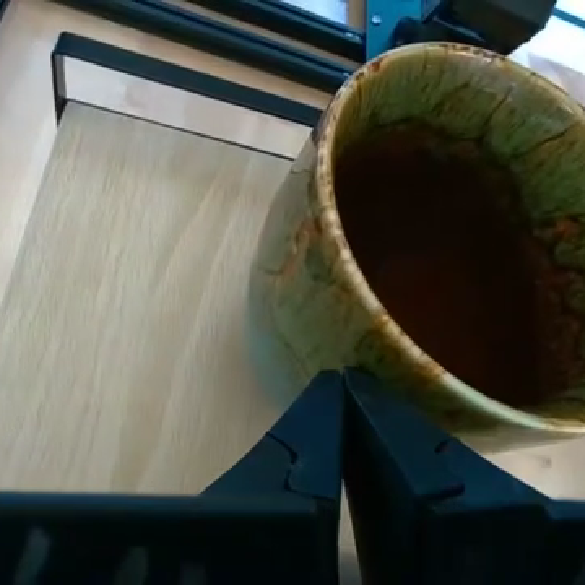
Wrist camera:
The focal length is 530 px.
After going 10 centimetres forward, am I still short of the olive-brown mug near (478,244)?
nope

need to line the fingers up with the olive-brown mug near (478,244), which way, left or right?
right

